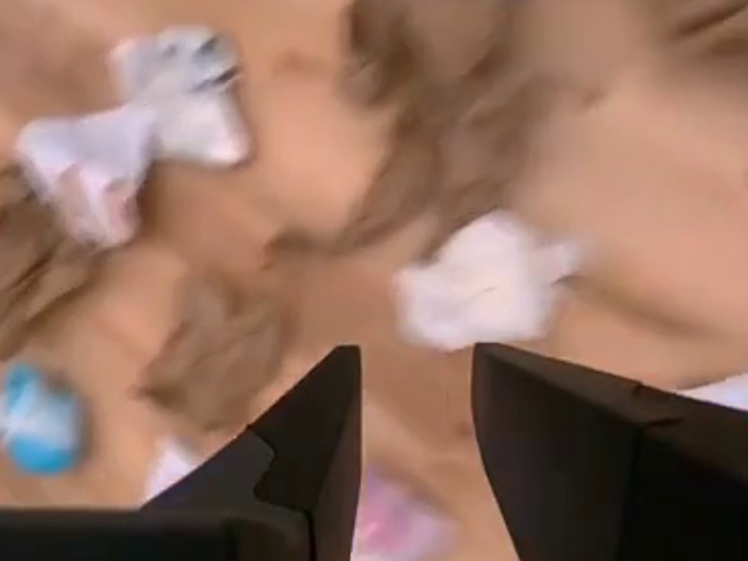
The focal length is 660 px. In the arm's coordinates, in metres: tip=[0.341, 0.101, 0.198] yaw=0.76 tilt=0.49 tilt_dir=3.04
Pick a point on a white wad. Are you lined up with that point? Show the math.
White wad: pixel (490, 278)
Where the gripper would land: (520, 301)
Gap right in the picture ~ -0.013 m
Gap up in the picture ~ 0.010 m
Picture right, in the arm's axes = (cos(yaw), sin(yaw)) = (cos(0.76), sin(0.76)) = (0.725, 0.689)
Picture up, in the arm's axes = (-sin(yaw), cos(yaw)) = (-0.689, 0.725)
Move = gap right * picture right + gap up * picture up = -0.013 * (0.725, 0.689) + 0.010 * (-0.689, 0.725) = (-0.016, -0.002) m
New position = tip + move = (0.341, 0.101) + (-0.016, -0.002) = (0.325, 0.099) m
Length of the move = sqrt((-0.016)**2 + (-0.002)**2) = 0.016 m
Lined up (within 0.02 m)? 0.016 < 0.02, so yes
